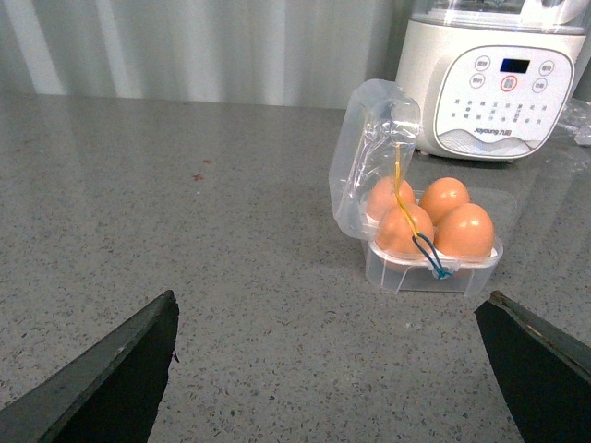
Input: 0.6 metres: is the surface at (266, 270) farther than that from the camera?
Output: no
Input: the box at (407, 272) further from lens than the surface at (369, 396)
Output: yes
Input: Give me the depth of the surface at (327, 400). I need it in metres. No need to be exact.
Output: 0.20 metres
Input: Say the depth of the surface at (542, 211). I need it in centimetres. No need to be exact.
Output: 41 centimetres
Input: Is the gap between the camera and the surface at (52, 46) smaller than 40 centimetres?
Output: no
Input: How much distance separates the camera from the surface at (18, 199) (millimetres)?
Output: 375 millimetres
